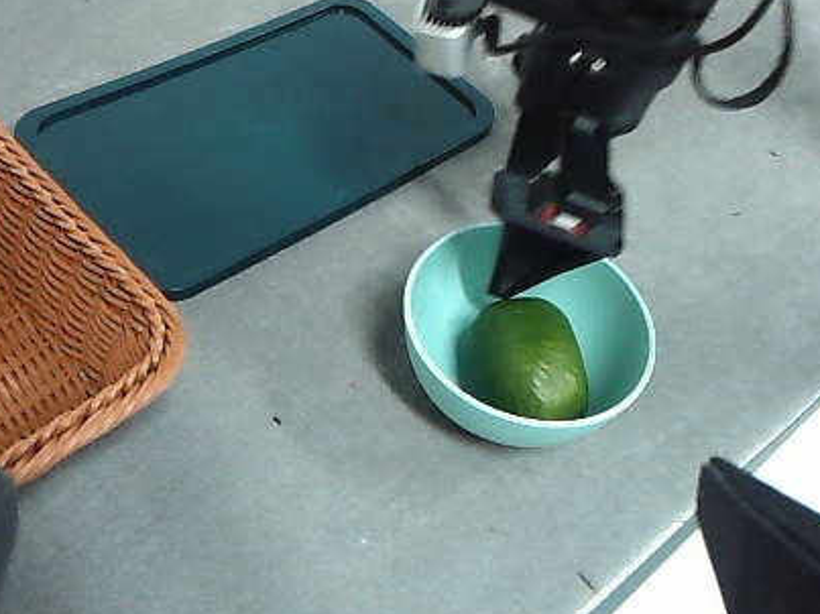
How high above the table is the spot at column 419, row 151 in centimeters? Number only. 0.0
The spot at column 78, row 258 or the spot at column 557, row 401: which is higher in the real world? spot at column 78, row 258
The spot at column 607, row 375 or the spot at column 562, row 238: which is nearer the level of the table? spot at column 607, row 375
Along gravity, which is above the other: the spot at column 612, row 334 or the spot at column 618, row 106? spot at column 618, row 106
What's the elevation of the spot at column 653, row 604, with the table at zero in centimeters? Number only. 0.0
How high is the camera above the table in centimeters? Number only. 39.2
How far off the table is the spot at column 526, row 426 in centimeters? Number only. 4.1
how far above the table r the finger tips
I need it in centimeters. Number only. 27.9
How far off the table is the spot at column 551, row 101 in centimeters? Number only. 13.2
